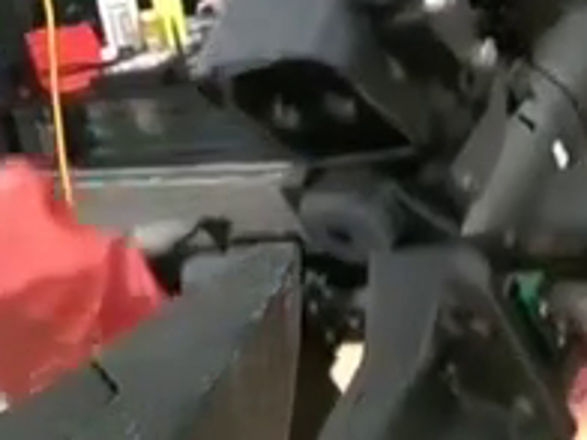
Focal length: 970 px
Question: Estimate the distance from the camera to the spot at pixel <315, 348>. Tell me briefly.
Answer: 261 mm, roughly.

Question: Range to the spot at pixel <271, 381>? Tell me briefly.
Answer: Looks like 94 mm.

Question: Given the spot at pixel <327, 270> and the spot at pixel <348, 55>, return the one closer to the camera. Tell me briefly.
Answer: Going with the spot at pixel <348, 55>.

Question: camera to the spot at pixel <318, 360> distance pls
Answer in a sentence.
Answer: I'd estimate 259 mm.

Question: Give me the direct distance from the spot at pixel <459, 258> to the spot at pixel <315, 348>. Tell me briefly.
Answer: Looks like 47 mm.

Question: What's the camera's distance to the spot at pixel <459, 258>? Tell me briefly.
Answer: Estimated at 240 mm.

